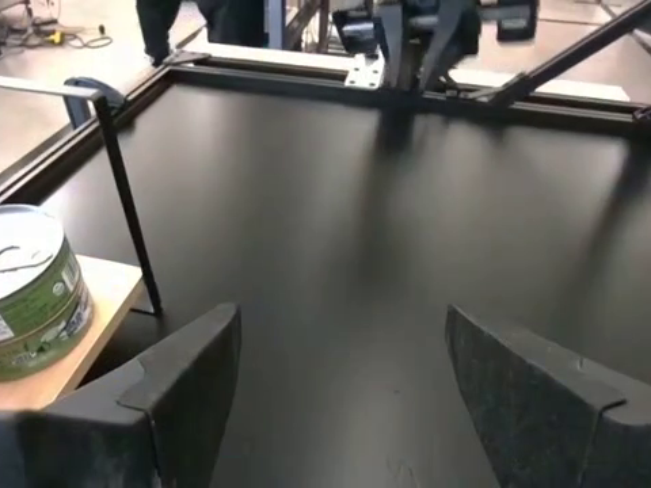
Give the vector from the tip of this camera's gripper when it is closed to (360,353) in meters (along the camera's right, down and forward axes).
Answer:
(0.020, 0.062, 0.220)

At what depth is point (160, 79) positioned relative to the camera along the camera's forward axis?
0.673 m

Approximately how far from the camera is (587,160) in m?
0.560

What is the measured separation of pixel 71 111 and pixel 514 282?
605mm

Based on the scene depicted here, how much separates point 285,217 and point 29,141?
2465 millimetres

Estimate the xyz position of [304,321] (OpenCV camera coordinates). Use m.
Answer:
(-0.017, 0.062, 0.350)

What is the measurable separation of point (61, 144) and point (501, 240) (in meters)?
0.501

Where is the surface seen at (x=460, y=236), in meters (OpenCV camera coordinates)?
(0.132, -0.007, 0.437)

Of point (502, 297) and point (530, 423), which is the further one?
point (502, 297)

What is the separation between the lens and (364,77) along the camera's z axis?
0.676 metres

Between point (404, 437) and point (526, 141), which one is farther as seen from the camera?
point (526, 141)

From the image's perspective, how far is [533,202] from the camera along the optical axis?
1.595 ft

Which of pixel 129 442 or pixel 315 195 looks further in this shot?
pixel 315 195

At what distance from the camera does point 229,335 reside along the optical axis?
3.56 inches

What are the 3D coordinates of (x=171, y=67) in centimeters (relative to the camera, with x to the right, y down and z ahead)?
(-24.9, -28.6, 70.0)

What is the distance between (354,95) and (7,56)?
11.772 feet

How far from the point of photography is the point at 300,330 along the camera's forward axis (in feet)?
1.127

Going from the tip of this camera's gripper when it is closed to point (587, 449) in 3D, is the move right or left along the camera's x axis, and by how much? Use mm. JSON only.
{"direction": "right", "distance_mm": 31}

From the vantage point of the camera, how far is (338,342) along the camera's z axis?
1.104 ft

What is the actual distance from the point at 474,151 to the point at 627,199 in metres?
0.176

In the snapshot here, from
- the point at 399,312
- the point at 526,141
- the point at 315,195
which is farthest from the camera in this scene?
the point at 526,141

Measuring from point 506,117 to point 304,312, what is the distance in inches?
17.91

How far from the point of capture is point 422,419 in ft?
0.961

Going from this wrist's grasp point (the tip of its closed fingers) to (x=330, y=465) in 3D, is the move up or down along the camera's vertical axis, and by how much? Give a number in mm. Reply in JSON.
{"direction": "down", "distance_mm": 116}

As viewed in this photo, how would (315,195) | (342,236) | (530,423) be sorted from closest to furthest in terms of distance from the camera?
(530,423) → (342,236) → (315,195)

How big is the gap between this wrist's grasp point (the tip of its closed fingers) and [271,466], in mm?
198

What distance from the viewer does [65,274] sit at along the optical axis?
9.76 inches
